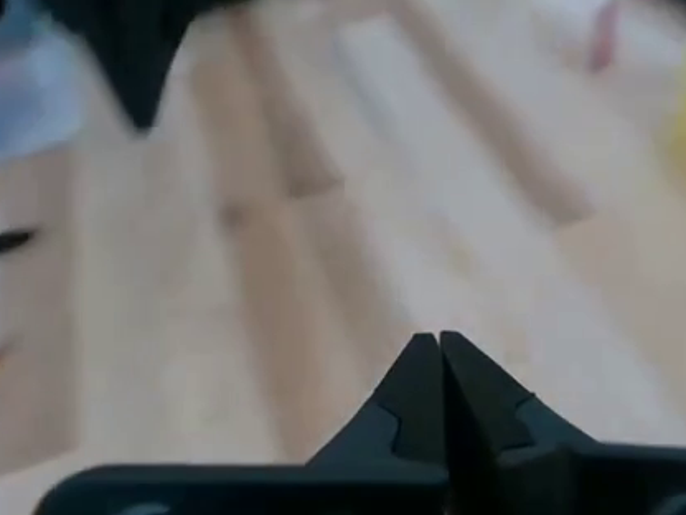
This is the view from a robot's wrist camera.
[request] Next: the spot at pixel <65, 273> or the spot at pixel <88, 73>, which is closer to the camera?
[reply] The spot at pixel <65, 273>.
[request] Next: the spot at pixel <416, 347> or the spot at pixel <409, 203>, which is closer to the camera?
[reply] The spot at pixel <416, 347>.
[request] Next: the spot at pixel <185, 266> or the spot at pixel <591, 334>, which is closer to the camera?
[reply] The spot at pixel <591, 334>.
